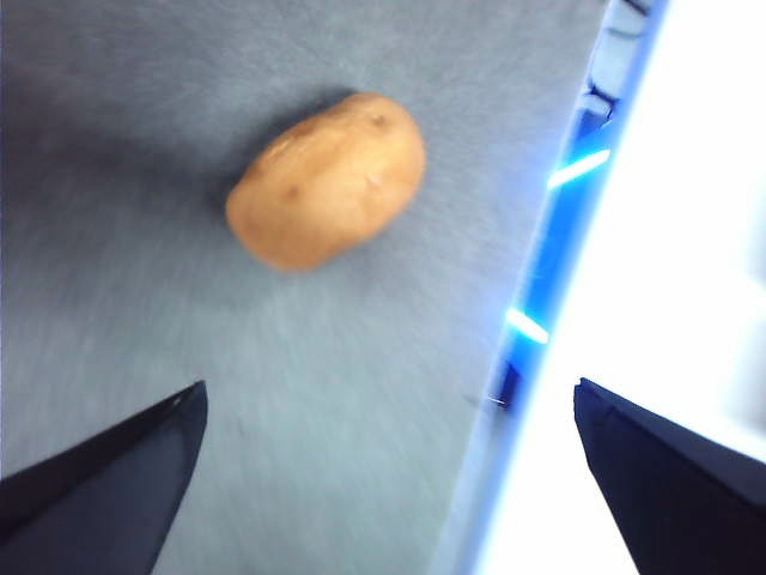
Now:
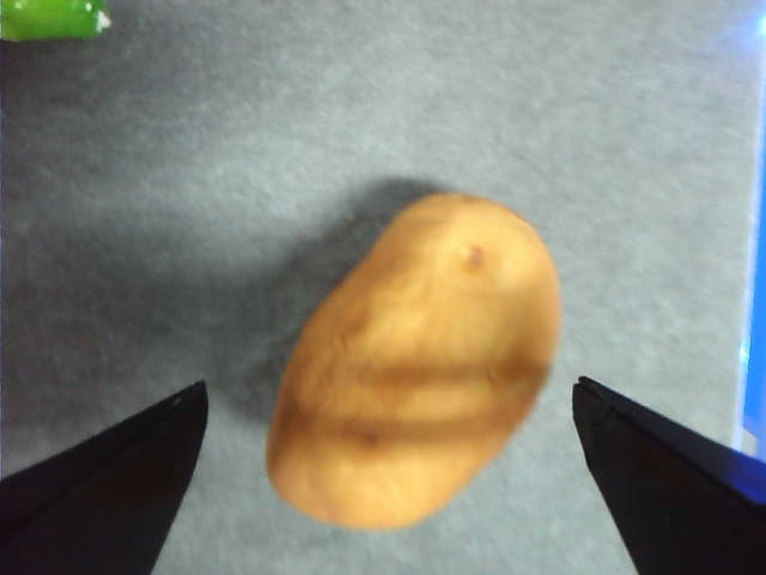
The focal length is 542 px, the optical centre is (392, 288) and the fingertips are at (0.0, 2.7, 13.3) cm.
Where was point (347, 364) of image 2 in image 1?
[294, 148]
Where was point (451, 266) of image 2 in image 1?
[365, 118]
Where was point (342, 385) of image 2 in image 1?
[288, 157]
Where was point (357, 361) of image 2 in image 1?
[300, 147]
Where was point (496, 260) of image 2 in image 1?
[390, 125]
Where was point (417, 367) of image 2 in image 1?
[332, 158]
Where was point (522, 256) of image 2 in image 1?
[405, 130]
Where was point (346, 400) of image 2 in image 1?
[287, 165]
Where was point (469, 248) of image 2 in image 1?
[378, 115]
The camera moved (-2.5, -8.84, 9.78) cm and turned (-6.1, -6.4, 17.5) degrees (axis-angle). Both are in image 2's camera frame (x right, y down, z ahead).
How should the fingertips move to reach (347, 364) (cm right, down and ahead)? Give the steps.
Match in image 1: (294, 148)
Lens distortion: small
With the camera's turn undone = (294, 148) rotated by (6.1, 6.4, -17.5) degrees = (306, 116)
Disparity in y = 116 - 364 = -248 px
Pixels from centre = 116 - 288 = -172 px
Depth = (focal length · move down - pixels from centre · move ahead) / disparity = (542 · (-8.84) - (-172) · 9.78) / (-248) = (-4791.28 - (-1682.16)) / (-248) = -3109.12 / (-248) = 12.5 cm
Right of the camera = (x - centre x) · depth / focal length = (347 - 392) · 12.5 / 542 = -1.0 cm
Down from the camera = (y - centre y) · depth / focal length = (364 - 288) · 12.5 / 542 = 1.8 cm
Offset = (right, down, depth) - fingertips = (-1.0, 1.8, 12.5) - (0.0, 2.7, 13.3) = (-1.0, -0.9, -0.8) cm
Would closing now pinch that exact spot? maybe
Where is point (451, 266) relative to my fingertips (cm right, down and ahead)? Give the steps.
Match in image 1: (365, 118)
Lens distortion: small
With the camera's turn undone = (365, 118) rotated by (6.1, 6.4, -17.5) degrees = (364, 62)
Disparity in y = 62 - 266 = -204 px
Pixels from centre = 62 - 288 = -226 px
Depth = (focal length · move down - pixels from centre · move ahead) / disparity = (542 · (-8.84) - (-226) · 9.78) / (-204) = (-4791.28 - (-2210.28)) / (-204) = -2581 / (-204) = 12.7 cm
Right of the camera = (x - centre x) · depth / focal length = (451 - 392) · 12.7 / 542 = 1.4 cm
Down from the camera = (y - centre y) · depth / focal length = (266 - 288) · 12.7 / 542 = -0.5 cm
Offset = (right, down, depth) - fingertips = (1.4, -0.5, 12.7) - (0.0, 2.7, 13.3) = (1.4, -3.2, -0.6) cm
Would closing now pinch that exact spot? no
